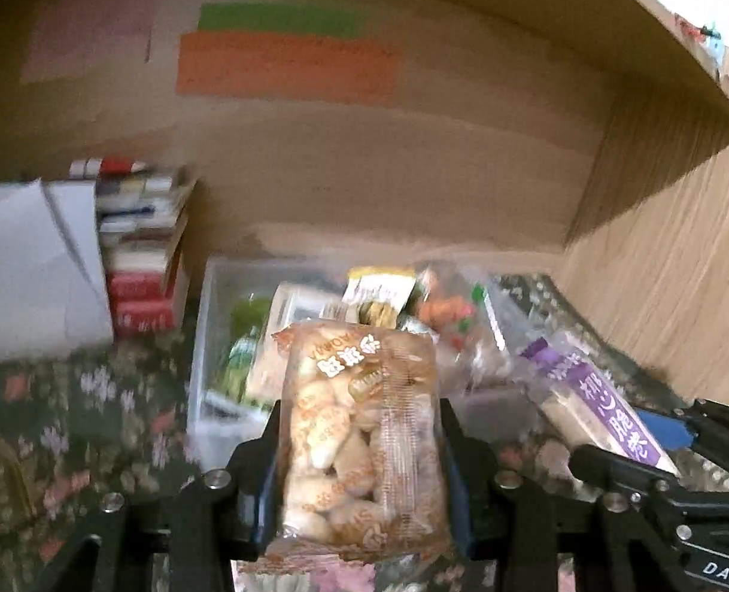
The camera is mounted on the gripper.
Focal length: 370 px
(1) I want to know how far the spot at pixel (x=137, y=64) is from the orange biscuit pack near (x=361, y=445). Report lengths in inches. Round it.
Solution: 14
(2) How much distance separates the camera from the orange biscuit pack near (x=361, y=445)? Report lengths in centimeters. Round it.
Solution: 9
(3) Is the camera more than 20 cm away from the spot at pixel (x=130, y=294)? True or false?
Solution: True
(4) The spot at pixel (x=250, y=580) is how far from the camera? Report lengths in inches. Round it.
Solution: 6
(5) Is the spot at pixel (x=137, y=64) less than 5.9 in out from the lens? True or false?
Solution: False
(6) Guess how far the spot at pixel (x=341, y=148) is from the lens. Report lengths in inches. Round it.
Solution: 14
